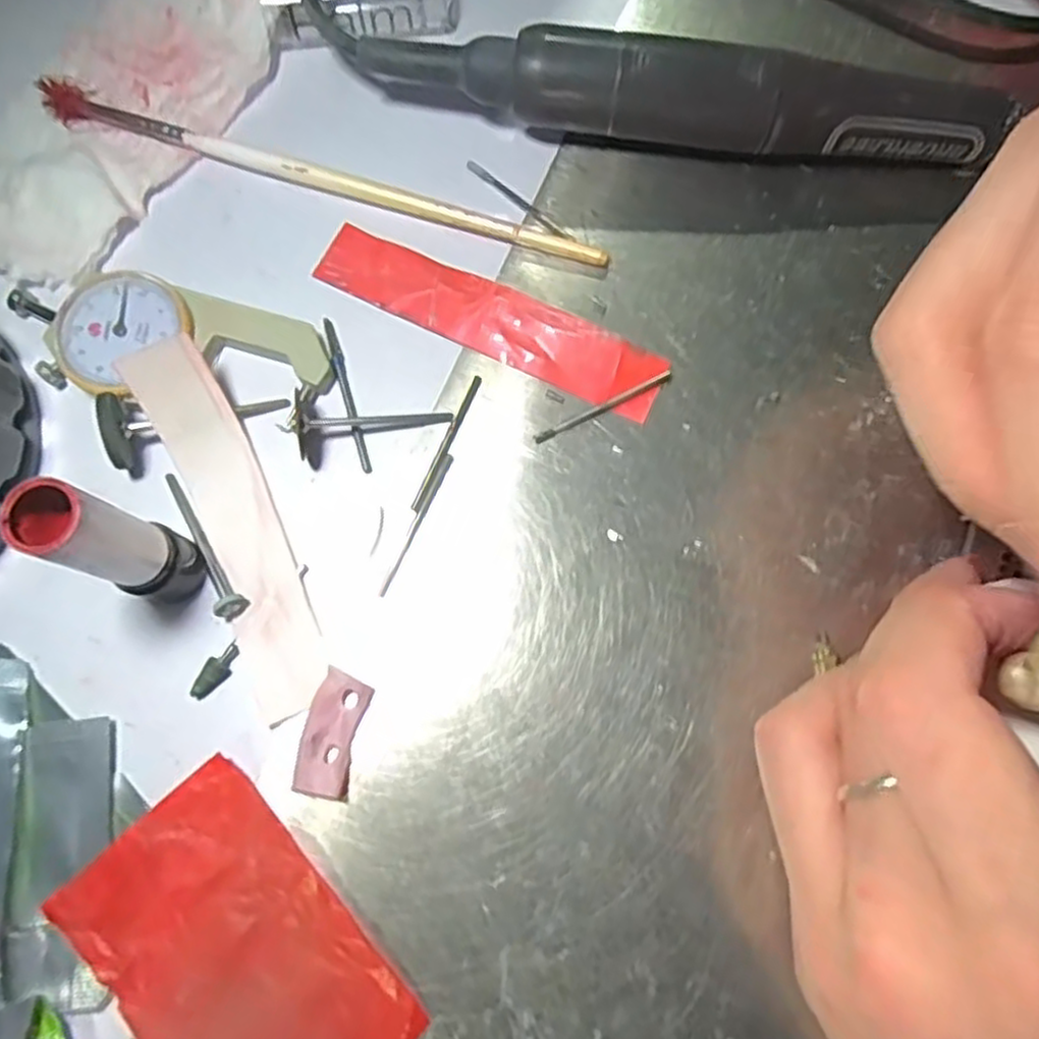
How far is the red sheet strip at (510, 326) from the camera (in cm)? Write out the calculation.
Endpoints: (330, 243), (641, 383)
Physical size ≈ 10.1 cm
Size in the image = √((641 - 330)² + (383 - 243)²) = 341 px
Focal length ≈ 750 px
Distance = focal length × physical size / size in the image = 750 × 10.1 / 341 = 22.2 cm
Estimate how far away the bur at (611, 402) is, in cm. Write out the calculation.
Endpoints: (533, 441), (672, 374)
Physical size ≈ 4.4 cm
Size in the image = √((672 - 533)² + (441 - 374)²) = 154 px
Distance = focal length × physical size / size in the image = 750 × 4.4 / 154 = 21.4 cm
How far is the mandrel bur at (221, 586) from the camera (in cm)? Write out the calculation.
Endpoints: (165, 476), (243, 612)
Physical size ≈ 4.2 cm
Size in the image = √((243 - 165)² + (612 - 476)²) = 157 px
Distance = focal length × physical size / size in the image = 750 × 4.2 / 157 = 20.1 cm
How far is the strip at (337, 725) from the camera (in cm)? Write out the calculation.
Endpoints: (347, 673), (314, 797)
Physical size ≈ 3.3 cm
Size in the image = √((347 - 314)² + (797 - 673)²) = 128 px
Distance = focal length × physical size / size in the image = 750 × 3.3 / 128 = 19.3 cm
